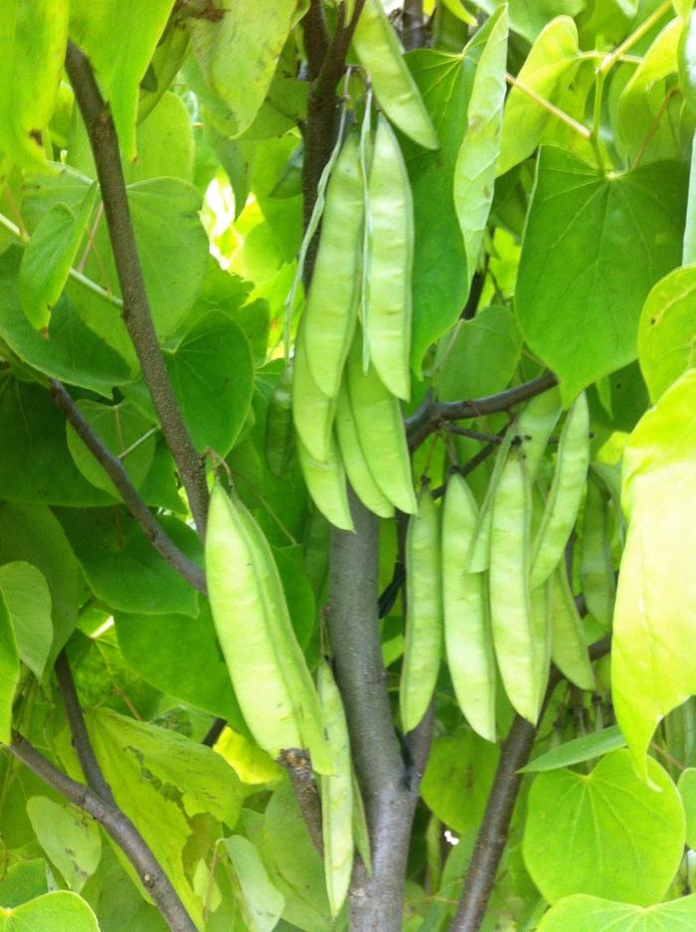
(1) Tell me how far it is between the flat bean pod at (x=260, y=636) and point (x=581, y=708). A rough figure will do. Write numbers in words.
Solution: one hundred seventy-six millimetres
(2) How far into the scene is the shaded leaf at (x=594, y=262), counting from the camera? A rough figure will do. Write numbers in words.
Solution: five hundred fifty-five millimetres
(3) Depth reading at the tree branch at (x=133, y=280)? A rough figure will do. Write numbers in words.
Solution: four hundred seventy-two millimetres
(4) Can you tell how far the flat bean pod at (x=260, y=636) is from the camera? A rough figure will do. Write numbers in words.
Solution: four hundred eighty-three millimetres
